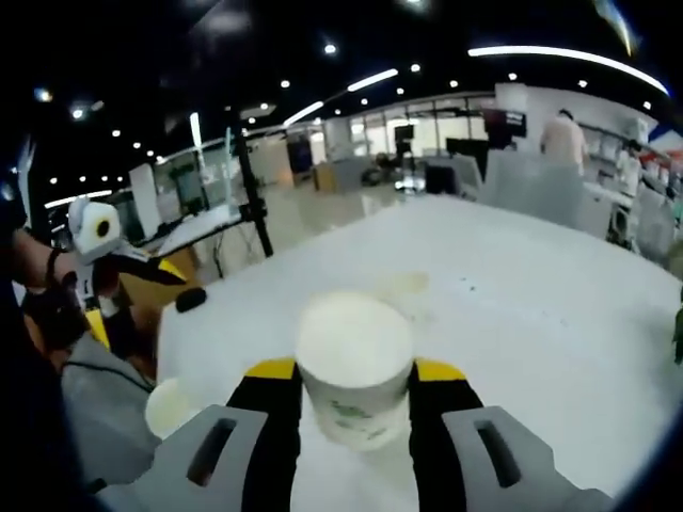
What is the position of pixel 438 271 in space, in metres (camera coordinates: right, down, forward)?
(0.184, 0.026, 0.463)

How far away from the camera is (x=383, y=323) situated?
0.297 ft

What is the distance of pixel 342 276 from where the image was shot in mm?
499

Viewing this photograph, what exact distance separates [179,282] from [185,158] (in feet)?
20.05

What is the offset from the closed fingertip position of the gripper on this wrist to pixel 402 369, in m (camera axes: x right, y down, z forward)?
(0.008, -0.013, -0.049)

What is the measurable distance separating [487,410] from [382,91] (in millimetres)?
6347

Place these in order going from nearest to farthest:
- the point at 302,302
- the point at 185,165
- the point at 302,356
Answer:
the point at 302,356 < the point at 302,302 < the point at 185,165

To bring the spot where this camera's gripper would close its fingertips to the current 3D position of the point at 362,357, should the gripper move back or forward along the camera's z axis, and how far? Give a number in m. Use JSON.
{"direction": "back", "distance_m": 0.048}

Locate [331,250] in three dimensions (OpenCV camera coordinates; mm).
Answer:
(-59, -26, 630)

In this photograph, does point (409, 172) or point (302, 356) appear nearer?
point (302, 356)

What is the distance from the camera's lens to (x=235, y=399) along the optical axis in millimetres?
65

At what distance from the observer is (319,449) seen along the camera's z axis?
0.18 metres

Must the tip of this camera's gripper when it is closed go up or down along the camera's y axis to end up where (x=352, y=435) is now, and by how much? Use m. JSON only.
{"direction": "down", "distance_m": 0.043}

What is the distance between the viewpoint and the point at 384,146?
5.34m

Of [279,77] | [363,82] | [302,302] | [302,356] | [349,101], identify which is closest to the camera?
[302,356]

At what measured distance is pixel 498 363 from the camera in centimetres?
23.6

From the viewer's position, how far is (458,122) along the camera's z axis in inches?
163.22

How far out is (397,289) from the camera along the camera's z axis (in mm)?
304

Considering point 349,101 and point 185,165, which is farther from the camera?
point 349,101

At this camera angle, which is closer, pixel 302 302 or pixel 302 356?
pixel 302 356

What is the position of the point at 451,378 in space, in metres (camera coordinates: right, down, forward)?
(0.043, 0.052, 0.082)

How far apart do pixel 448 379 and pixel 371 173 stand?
17.519ft

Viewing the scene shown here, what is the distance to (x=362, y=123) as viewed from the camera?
525.1cm

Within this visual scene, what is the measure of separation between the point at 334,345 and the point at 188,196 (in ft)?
20.75

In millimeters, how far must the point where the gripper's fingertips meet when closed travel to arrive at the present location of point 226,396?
260

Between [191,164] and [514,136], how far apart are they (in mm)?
6530

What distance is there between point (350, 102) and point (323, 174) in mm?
2330
